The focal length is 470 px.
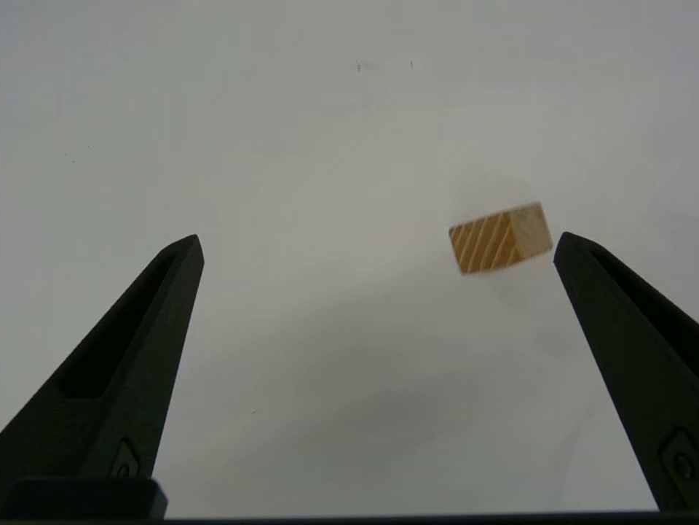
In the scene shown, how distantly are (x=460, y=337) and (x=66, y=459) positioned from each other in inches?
7.96

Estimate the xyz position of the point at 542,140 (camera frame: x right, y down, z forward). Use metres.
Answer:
(0.098, -0.062, 0.240)

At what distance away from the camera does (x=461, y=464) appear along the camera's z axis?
24.1 centimetres

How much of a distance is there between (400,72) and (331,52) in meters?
0.038

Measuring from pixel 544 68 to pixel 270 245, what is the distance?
16.8 cm

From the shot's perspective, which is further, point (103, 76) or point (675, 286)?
point (103, 76)

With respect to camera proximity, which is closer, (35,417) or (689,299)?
(35,417)

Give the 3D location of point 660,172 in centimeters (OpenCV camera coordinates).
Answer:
(15.7, -4.5, 23.5)

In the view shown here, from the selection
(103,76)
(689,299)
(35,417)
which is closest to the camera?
(35,417)

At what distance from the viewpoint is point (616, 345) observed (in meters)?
0.098

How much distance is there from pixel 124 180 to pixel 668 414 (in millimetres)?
260

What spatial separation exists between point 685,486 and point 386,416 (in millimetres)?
176

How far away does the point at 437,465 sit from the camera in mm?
242

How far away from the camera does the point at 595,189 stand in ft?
0.779

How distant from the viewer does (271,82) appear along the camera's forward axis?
0.250 m

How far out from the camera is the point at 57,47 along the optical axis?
0.853 ft

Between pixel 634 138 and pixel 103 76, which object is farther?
pixel 103 76

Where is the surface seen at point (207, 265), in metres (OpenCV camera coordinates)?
(-0.076, 0.001, 0.252)

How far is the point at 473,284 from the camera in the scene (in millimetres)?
241

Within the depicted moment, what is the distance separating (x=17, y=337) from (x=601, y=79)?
1.122 ft

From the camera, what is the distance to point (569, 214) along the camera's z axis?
0.238 m

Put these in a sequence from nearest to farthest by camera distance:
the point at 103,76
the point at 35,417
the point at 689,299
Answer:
the point at 35,417, the point at 689,299, the point at 103,76

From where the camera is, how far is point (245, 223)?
251 millimetres
